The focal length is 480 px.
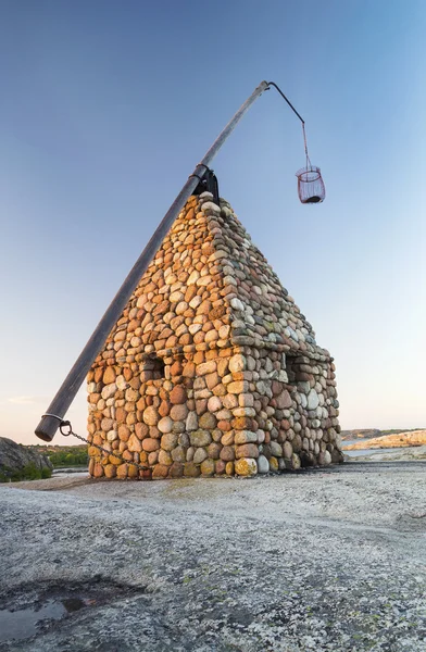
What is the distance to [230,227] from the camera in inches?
345

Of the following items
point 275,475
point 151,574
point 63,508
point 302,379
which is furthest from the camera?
point 302,379

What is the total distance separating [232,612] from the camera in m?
1.90

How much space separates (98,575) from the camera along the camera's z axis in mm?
2512

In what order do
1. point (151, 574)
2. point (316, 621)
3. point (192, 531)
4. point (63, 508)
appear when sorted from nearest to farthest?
point (316, 621)
point (151, 574)
point (192, 531)
point (63, 508)

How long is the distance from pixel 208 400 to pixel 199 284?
1.89 metres

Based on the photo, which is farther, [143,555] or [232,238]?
[232,238]

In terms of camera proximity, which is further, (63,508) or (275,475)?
(275,475)

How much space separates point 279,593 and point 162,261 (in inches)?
280

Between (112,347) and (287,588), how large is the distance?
650 centimetres

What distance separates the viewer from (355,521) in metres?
3.96

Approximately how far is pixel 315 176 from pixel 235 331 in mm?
3871

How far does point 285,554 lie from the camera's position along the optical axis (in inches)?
101

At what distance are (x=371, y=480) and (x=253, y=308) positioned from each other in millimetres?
3193

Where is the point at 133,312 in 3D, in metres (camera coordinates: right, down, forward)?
(-1.42, -0.24, 8.45)

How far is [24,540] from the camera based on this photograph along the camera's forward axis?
3125 millimetres

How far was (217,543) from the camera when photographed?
9.06 feet

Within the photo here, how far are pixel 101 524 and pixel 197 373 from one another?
3848 mm

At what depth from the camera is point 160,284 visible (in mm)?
8359

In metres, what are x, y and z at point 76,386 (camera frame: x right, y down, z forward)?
(-1.36, 0.60, 4.75)

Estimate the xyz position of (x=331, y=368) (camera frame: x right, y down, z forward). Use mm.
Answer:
(2275, 821, 9109)

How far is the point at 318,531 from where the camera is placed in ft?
10.3
